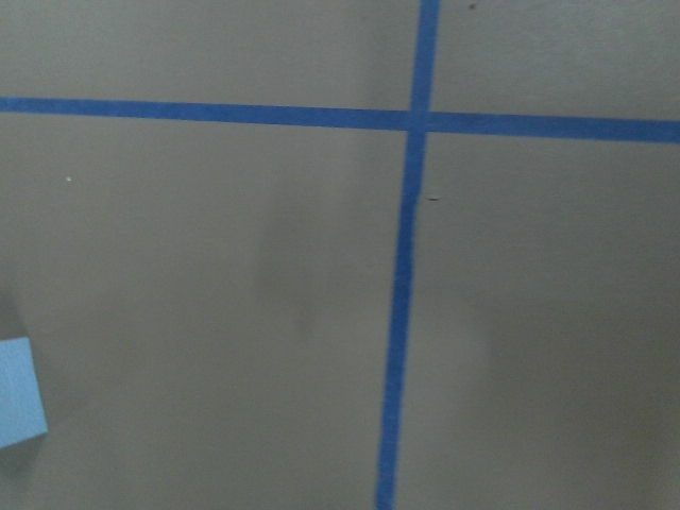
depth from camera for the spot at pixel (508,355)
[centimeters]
23.5
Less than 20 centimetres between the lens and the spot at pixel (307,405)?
No
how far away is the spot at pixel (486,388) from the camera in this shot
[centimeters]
23.8
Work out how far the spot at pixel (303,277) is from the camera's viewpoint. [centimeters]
26.5
